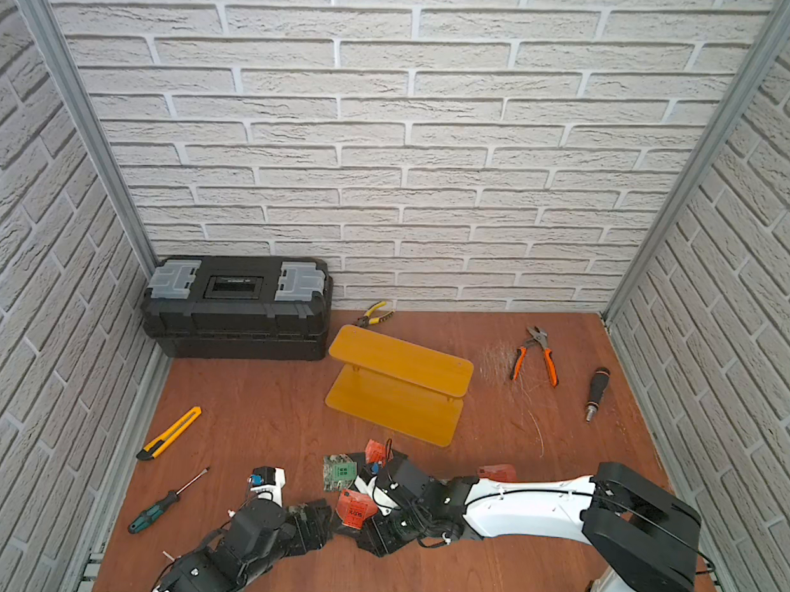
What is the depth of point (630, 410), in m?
1.046
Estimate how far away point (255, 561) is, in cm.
63.3
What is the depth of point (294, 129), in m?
0.898
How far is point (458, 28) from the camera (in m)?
0.763
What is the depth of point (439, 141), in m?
0.918
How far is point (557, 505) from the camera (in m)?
0.516
